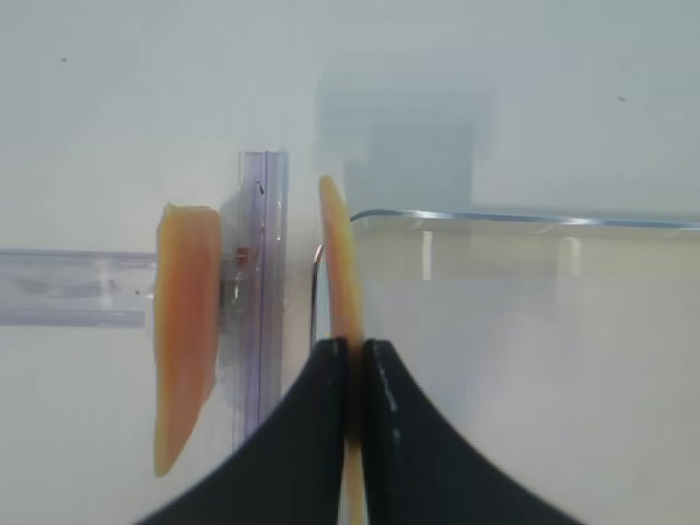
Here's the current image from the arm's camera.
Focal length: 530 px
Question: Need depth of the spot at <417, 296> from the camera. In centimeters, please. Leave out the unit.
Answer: 27.4

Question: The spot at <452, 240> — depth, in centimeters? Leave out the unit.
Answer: 27.2

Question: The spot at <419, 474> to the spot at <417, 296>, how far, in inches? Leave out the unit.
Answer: 8.1

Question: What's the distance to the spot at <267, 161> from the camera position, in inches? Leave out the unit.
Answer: 10.2

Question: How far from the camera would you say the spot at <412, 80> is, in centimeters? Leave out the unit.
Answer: 26.0

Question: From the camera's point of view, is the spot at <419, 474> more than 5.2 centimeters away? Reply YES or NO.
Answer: YES

